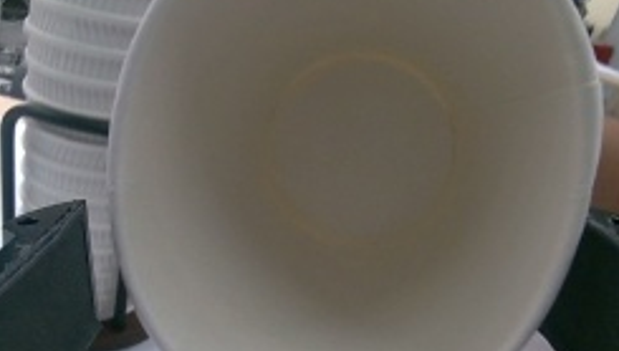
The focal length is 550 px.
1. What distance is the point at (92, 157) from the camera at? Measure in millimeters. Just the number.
252
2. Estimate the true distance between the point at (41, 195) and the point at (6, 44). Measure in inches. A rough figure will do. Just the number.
124
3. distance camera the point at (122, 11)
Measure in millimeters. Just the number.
233
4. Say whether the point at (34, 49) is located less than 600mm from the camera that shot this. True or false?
True.
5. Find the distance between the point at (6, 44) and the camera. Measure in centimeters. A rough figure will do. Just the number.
293
